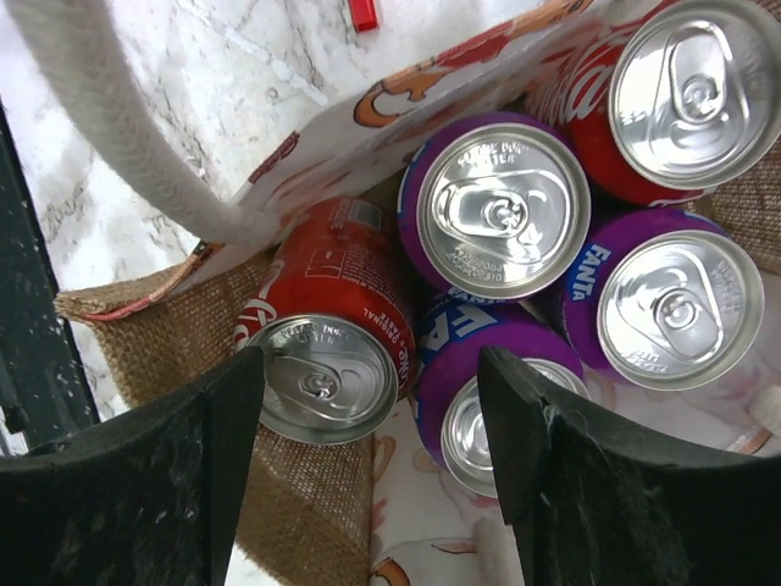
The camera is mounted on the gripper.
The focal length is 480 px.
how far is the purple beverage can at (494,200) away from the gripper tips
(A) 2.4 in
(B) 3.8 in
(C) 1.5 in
A
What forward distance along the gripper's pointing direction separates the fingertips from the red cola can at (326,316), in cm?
0.7 cm
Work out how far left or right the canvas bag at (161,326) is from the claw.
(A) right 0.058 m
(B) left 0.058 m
B
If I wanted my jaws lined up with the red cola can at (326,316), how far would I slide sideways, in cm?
Left 1.3 cm
